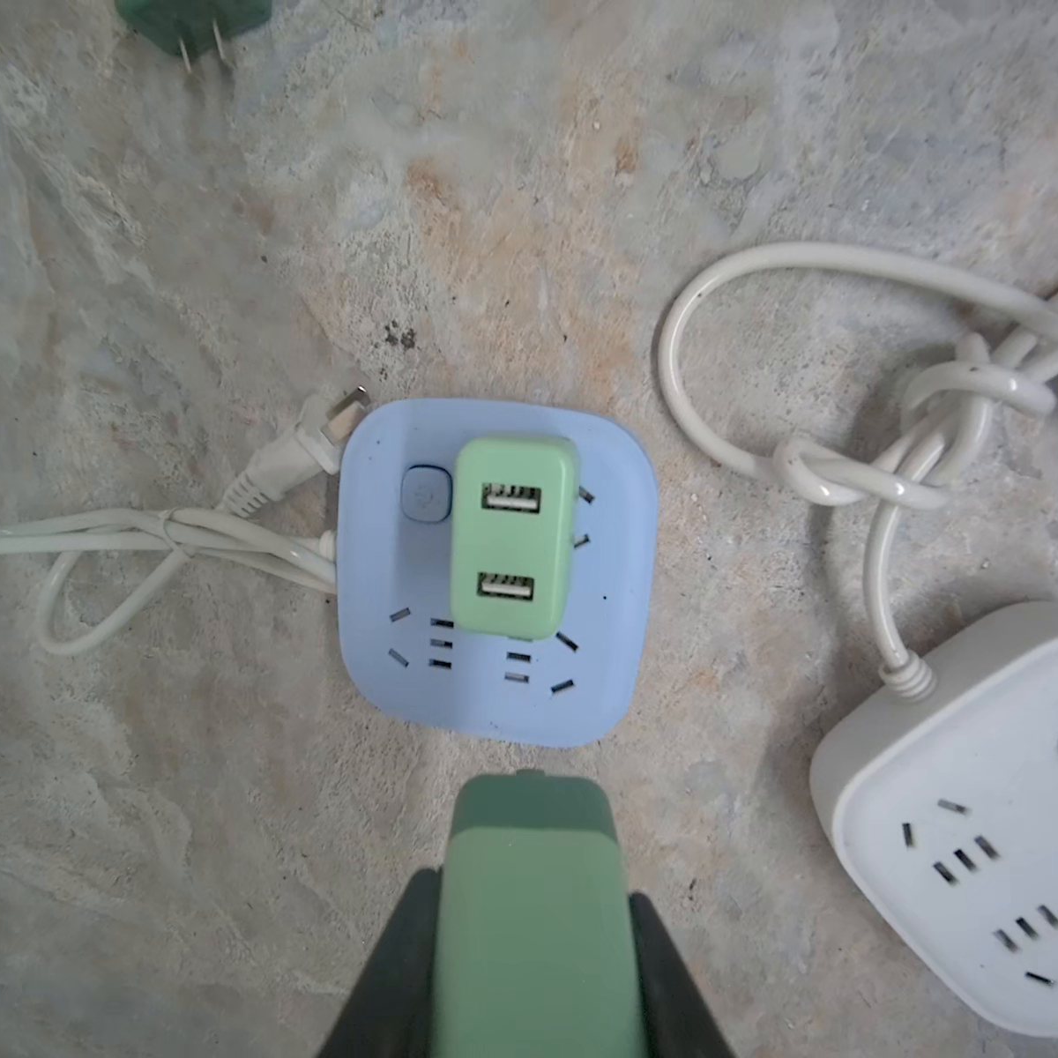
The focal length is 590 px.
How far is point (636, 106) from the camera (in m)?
0.17
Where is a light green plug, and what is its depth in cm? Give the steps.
Pixel: (517, 472)
Edge pixels: (506, 635), (519, 435)
Apparent size = sqrt((519 - 506)^2 + (635 - 435)^2) = 200 px
Actual size ≈ 4.0 cm
Depth = focal length * actual size / apparent size = 590 * 4.0 / 200 = 11.8 cm
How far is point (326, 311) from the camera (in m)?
0.20
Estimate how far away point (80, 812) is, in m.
0.28
